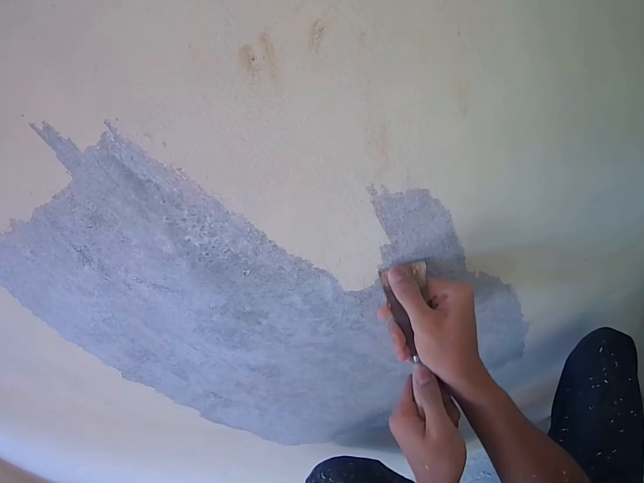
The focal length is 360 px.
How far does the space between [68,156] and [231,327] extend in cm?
25.0

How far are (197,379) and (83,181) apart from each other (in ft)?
1.035

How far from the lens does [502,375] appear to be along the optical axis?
22.98 inches

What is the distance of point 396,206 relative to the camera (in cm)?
31.7

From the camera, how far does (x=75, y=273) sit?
327 millimetres

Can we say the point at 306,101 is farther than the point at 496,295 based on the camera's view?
No

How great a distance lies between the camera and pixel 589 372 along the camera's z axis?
1.369 ft

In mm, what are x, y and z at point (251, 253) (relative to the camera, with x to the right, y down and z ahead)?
(-66, 12, 333)

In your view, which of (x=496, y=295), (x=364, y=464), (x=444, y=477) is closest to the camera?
(x=444, y=477)

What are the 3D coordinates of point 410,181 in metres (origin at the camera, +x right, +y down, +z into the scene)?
(0.077, -0.051, 0.302)

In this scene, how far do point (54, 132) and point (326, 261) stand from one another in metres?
0.280

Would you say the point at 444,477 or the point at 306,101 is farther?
the point at 444,477

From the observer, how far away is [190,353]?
42.5 centimetres

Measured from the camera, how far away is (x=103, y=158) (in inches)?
10.08

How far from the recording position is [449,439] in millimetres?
288

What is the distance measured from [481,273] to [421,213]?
132mm

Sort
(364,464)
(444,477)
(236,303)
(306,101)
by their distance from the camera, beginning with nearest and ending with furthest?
(306,101) → (444,477) → (236,303) → (364,464)

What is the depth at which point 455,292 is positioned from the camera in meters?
0.333

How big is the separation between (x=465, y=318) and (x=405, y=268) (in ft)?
0.262

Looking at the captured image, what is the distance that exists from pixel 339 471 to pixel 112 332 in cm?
44.8

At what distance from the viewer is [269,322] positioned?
0.395 metres

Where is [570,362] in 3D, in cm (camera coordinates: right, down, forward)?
(42.1, 22.1, 48.3)
